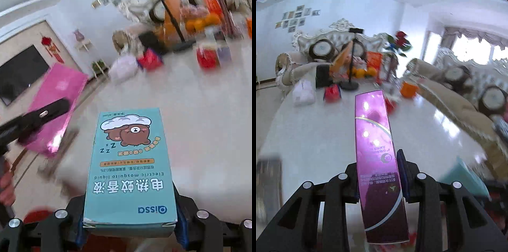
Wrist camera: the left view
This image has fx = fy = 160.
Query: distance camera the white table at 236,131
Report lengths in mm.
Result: 181 mm.
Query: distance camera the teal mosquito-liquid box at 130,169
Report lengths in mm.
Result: 89 mm.
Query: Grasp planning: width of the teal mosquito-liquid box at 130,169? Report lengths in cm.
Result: 4.6 cm.
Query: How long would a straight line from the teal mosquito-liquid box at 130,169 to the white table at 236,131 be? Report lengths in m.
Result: 0.166 m.
